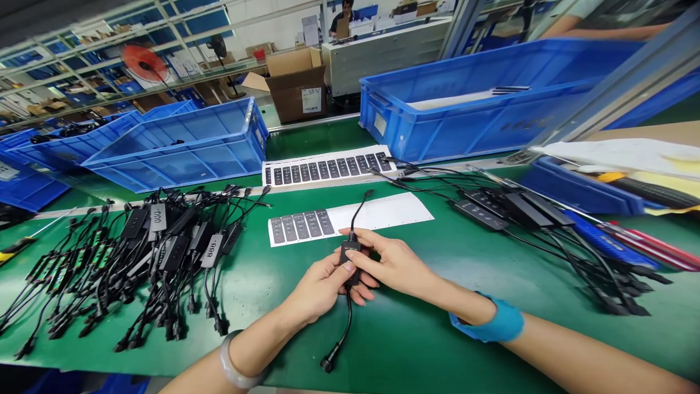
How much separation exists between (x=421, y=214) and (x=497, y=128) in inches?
11.47

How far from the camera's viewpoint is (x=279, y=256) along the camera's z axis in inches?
12.26

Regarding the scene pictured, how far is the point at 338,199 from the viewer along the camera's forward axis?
0.406m

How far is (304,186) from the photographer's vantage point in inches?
17.21

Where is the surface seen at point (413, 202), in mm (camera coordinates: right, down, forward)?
(115, 14, 406)

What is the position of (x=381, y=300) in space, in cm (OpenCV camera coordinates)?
(4.1, 19.9, 28.6)

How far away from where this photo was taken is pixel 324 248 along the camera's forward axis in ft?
1.079

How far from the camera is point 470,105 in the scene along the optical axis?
1.279 feet

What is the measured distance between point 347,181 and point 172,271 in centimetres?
42.9

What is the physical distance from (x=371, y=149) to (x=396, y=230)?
0.283m

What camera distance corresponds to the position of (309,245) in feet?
1.088

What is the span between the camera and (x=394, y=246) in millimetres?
245

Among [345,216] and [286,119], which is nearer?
[345,216]

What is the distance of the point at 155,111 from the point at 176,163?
1353 mm

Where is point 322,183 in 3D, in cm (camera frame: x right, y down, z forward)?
(-6.8, -4.3, 44.3)

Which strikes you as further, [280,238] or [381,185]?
[381,185]

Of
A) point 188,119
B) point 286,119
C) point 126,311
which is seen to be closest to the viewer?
point 126,311

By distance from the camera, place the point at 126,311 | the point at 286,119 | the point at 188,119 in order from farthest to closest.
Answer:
the point at 286,119, the point at 188,119, the point at 126,311

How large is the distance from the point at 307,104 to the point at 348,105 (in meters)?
0.178

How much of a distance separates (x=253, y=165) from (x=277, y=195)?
16.0cm

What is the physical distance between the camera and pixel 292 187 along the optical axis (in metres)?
0.433

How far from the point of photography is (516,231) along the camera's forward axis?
0.380 m

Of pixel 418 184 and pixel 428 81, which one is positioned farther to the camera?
pixel 428 81
